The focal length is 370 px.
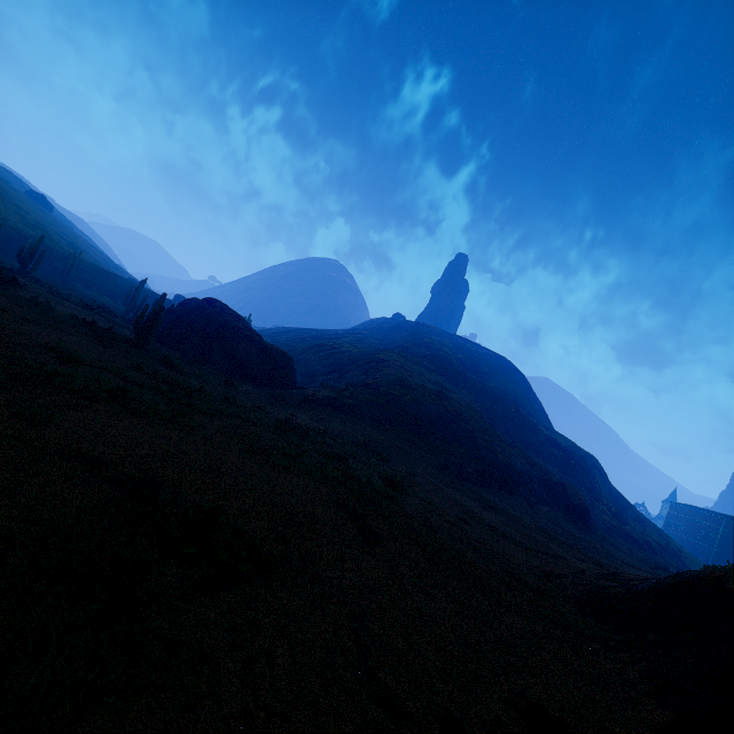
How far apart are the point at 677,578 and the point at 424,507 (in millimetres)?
6544

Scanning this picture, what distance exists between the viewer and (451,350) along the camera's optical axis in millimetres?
70312

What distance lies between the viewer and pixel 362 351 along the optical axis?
56.9 metres

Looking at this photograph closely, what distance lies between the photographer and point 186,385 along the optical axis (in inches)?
551

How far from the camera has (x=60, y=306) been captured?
2075 cm

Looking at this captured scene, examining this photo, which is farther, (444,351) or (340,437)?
(444,351)

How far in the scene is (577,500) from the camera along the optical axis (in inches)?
1316

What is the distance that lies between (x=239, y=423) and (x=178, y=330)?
1791cm

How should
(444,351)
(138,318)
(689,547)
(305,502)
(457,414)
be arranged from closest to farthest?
1. (305,502)
2. (138,318)
3. (457,414)
4. (444,351)
5. (689,547)

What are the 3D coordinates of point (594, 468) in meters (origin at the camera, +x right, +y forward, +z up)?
(34.49, 55.59, -15.38)

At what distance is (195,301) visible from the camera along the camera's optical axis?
28.6 meters

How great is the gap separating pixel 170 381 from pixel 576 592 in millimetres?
13246

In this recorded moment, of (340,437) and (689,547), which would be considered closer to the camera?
(340,437)

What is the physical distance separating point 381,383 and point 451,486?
1562 centimetres

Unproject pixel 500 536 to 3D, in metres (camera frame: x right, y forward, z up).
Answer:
(4.85, 13.32, -6.14)

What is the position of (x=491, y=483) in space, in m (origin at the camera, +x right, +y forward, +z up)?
(9.62, 28.36, -9.00)

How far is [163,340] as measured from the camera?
2670 centimetres

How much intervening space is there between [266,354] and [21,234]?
4842 cm

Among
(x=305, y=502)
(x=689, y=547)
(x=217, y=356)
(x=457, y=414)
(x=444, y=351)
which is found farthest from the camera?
(x=689, y=547)

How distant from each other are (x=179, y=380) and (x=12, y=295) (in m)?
8.67

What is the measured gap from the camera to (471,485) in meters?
26.0

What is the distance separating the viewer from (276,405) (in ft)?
70.0

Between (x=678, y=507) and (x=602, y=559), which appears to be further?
(x=678, y=507)
